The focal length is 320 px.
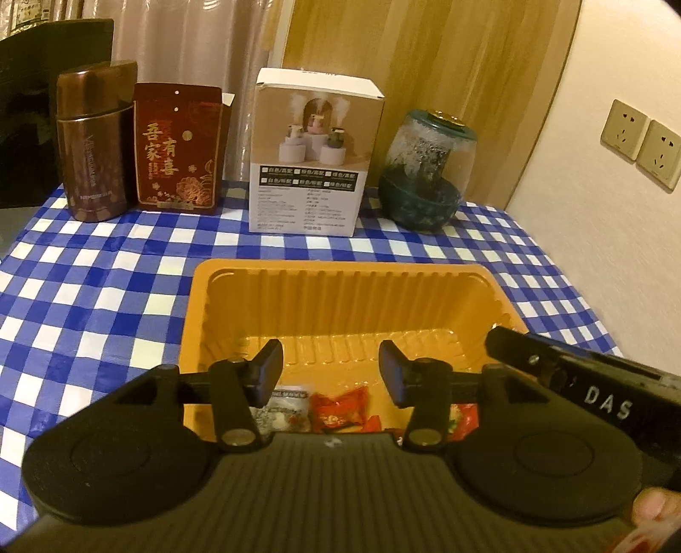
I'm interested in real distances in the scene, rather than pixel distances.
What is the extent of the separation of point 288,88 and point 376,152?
0.752 ft

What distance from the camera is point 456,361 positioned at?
0.935 feet

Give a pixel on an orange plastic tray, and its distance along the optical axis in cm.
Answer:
(349, 281), 26.4 cm

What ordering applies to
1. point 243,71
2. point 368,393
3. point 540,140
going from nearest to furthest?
1. point 368,393
2. point 540,140
3. point 243,71

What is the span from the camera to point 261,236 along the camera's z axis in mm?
378

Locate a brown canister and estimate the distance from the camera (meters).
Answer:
(91,140), 0.265 meters

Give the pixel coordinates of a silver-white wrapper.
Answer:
[278, 410]

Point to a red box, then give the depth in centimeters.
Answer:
(177, 146), 31.7 centimeters

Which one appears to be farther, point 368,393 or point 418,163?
point 418,163

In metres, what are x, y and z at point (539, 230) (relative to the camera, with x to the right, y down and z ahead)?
(0.417, -0.077, 0.536)

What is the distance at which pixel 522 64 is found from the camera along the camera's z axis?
0.402 metres

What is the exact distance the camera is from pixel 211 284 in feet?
0.747

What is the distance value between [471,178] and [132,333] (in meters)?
0.598

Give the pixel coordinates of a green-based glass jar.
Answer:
(426, 170)

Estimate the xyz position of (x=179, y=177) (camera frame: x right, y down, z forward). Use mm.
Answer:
(-184, -111, 342)

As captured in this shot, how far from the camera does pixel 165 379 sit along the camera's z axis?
78mm

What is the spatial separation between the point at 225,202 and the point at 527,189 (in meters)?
0.580

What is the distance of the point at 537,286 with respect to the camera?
0.420m

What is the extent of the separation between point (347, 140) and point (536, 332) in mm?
330

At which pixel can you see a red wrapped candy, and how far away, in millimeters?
(339, 409), 209 millimeters

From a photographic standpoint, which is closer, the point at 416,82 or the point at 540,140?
the point at 416,82

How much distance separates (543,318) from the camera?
364 mm

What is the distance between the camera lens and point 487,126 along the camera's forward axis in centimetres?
48.6
